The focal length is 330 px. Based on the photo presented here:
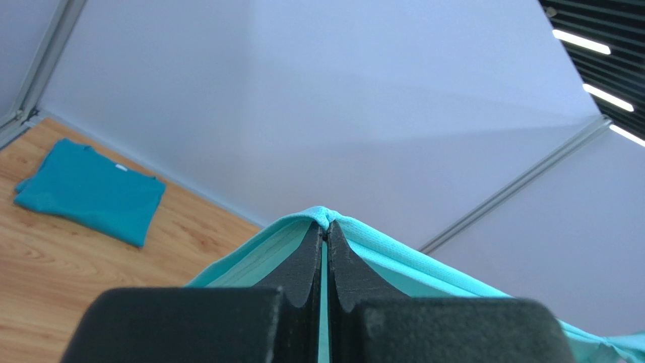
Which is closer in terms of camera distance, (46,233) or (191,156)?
(46,233)

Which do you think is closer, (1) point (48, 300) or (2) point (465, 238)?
(1) point (48, 300)

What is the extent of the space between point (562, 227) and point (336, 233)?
1147mm

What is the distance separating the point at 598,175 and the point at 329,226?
1.15 metres

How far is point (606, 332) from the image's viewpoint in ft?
3.16

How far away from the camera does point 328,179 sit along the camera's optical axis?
0.96 metres

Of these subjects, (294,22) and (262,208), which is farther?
(262,208)

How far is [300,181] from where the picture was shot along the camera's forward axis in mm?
954

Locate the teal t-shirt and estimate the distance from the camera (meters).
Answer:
(91, 193), 0.661 meters

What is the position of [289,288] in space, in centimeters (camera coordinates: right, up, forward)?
(-0.9, -2.4, 7.6)

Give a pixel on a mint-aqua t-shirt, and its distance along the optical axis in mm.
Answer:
[394, 253], 172 mm

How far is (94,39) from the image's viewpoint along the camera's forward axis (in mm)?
665

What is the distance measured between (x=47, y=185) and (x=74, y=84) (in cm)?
25.0

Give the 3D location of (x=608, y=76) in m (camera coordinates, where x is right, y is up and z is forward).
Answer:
(2.322, 0.888, 2.668)

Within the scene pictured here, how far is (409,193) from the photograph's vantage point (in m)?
1.03

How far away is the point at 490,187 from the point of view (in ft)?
3.48

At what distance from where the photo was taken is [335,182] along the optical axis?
3.182 ft

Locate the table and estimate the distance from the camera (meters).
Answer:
(46, 287), 0.524 meters

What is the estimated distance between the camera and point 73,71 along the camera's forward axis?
0.70m

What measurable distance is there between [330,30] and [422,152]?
1.403ft
